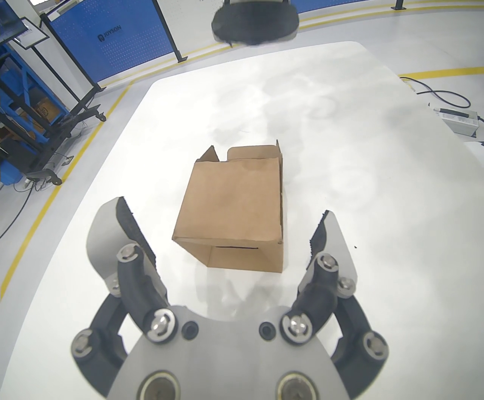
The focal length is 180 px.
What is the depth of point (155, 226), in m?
0.246
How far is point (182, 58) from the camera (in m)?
2.515
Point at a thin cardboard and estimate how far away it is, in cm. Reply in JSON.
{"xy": [229, 222], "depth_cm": 13.0}
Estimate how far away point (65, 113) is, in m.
2.286
